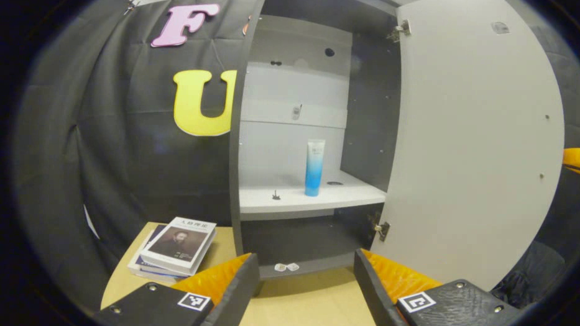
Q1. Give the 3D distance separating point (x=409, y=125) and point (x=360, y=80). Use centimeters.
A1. 30 cm.

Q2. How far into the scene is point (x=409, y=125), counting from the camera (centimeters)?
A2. 37 cm.

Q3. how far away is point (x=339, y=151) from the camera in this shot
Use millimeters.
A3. 704 mm.

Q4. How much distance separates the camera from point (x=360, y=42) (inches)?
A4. 22 in.

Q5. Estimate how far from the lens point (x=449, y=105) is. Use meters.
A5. 0.26 m.

